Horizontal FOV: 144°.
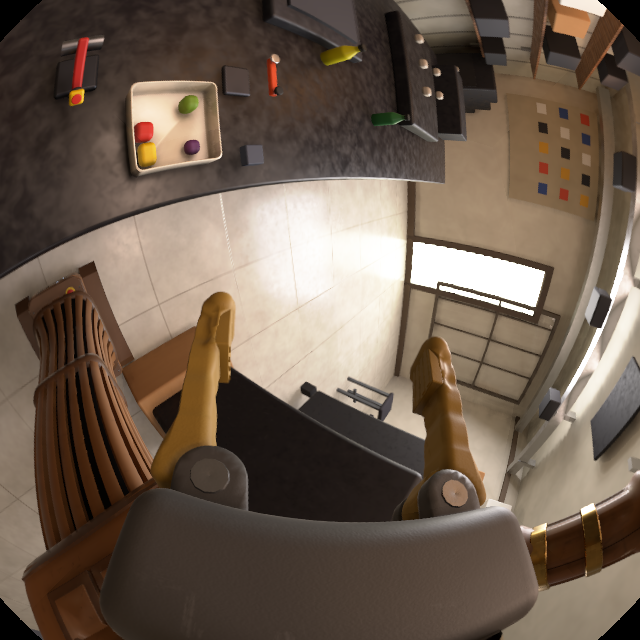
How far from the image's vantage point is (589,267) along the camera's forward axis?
1.964m

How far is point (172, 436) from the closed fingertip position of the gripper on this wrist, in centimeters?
9.5

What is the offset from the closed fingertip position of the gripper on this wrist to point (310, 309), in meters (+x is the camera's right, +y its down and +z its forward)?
(-0.094, -0.107, 2.247)

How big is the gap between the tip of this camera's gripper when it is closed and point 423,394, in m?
0.057

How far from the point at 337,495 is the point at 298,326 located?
1.742m

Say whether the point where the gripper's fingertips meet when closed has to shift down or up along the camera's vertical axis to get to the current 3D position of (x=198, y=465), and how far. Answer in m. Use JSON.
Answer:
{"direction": "down", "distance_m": 0.025}

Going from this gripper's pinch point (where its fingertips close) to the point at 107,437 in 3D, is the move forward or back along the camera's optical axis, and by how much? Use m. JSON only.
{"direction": "forward", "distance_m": 0.150}

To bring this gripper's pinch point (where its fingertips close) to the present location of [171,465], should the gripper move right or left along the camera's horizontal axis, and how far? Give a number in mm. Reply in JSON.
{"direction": "left", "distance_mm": 41}

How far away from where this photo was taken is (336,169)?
813 mm

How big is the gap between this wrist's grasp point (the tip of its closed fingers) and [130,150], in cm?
50.0

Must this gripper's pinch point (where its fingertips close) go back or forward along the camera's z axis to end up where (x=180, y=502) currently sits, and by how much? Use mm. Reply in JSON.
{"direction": "back", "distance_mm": 104}

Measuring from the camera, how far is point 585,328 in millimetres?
2352

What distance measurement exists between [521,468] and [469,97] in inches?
220.20

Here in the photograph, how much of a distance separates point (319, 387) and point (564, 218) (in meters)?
4.134

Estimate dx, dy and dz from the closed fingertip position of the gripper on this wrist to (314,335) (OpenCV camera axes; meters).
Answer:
(-0.060, 0.146, 2.416)

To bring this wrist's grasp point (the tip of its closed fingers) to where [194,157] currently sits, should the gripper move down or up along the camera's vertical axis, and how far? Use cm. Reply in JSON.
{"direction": "up", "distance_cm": 35.8}

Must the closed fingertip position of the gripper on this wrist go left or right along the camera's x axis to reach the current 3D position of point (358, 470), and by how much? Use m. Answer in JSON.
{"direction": "right", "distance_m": 0.119}

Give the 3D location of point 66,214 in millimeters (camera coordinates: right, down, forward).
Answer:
(-449, -187, 263)

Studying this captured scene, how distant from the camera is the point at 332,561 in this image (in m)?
0.028

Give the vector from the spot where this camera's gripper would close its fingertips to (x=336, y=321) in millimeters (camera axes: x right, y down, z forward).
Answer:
(177, 8, 2686)
